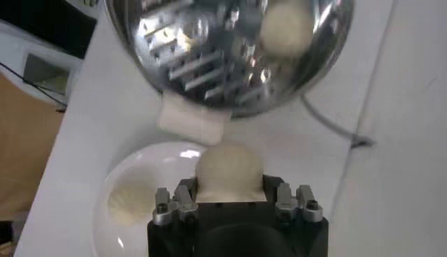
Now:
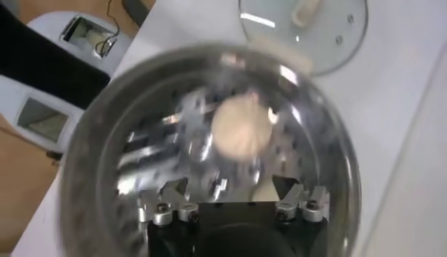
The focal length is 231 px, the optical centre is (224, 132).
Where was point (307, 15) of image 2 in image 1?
out of view
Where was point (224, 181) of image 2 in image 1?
[236, 12]
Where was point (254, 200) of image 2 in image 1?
[264, 24]
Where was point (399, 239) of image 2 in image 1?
[394, 98]
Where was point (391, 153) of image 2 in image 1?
[380, 23]
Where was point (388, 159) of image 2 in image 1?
[378, 28]
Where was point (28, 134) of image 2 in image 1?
[35, 91]
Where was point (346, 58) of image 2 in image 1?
out of view
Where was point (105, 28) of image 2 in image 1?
out of view
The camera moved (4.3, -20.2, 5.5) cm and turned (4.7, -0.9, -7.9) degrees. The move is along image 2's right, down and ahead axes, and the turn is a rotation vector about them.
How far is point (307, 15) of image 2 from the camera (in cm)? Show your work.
In image 1: out of view, so can't triangulate
Estimated depth ≈ 44.8 cm
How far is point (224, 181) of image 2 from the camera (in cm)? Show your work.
In image 1: (236, 12)
Lens distortion: small
With the camera's turn undone = (236, 12) rotated by (-4.7, 0.9, 7.9) degrees = (254, 38)
Disparity in y = 38 - 181 = -143 px
Pixels from centre = 38 - 132 = -94 px
Depth = (focal length * move down - pixels from centre * move ahead) / disparity = (231 * (-20.2) - (-94) * 5.5) / (-143) = (-4666.2 - (-517)) / (-143) = -4149.2 / (-143) = 29.0 cm
